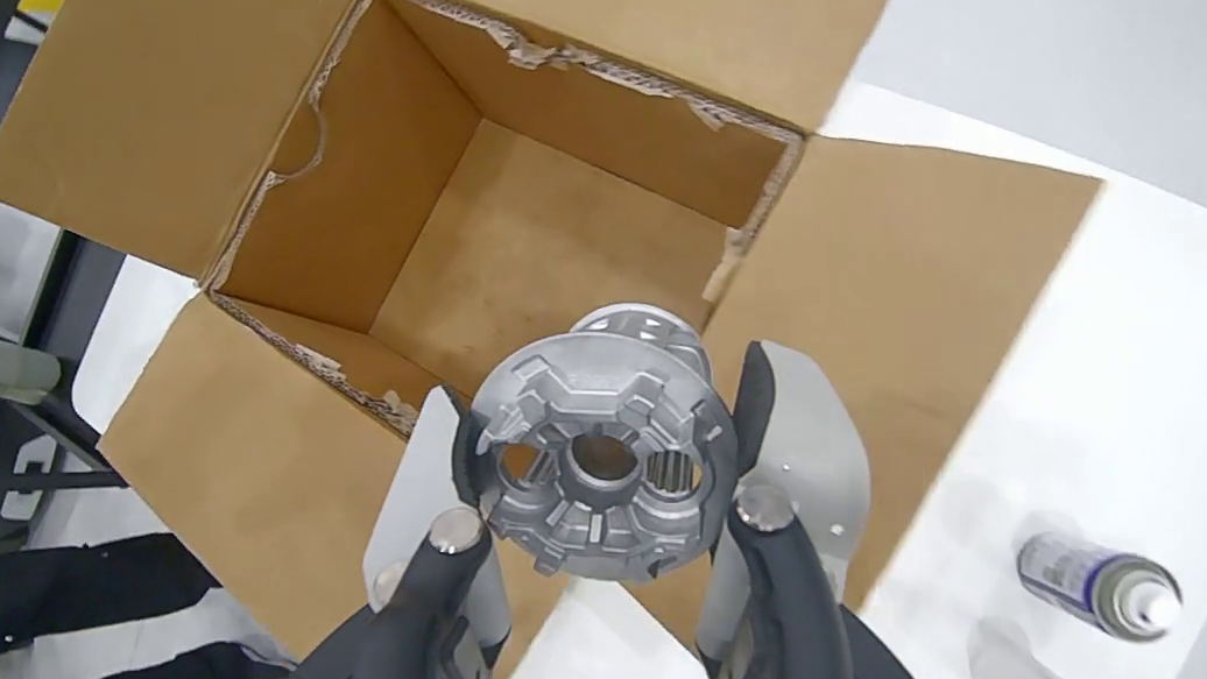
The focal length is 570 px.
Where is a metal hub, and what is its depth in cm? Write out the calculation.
Position in the image: (602, 471)
Edge pixels: (558, 335), (650, 578)
Span in pixels = √((650 − 558)² + (578 − 335)²) = 260 px
Real span ≈ 5.4 cm
Depth = focal length × real span / span in pixels = 570 × 5.4 / 260 = 11.8 cm
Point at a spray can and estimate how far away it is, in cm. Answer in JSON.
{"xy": [1095, 581], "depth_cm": 27.8}
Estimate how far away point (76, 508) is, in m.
1.40
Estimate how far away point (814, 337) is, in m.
0.25
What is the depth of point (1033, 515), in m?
0.36
